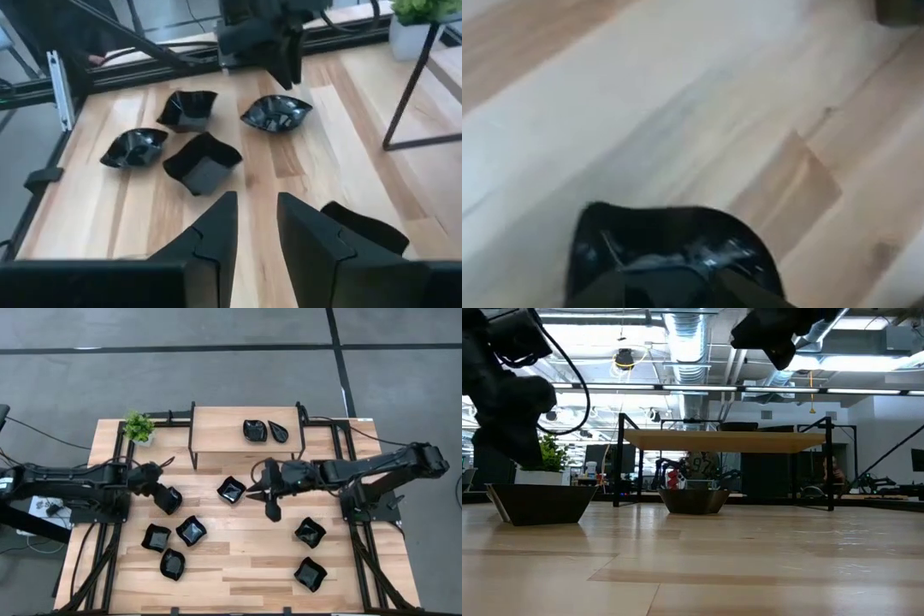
How long is a straight line from the fingertips to the shiny black plate @ <662, 240> (centimeters)? Number only.
3.8
